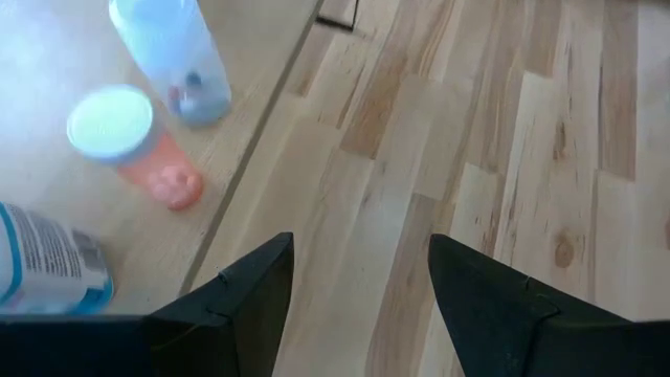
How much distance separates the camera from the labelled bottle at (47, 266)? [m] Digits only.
0.110
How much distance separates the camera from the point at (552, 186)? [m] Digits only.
0.344
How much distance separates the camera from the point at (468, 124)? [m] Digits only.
0.363
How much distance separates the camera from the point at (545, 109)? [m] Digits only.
0.376
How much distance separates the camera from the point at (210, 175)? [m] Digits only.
0.170
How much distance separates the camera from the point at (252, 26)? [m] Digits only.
0.203
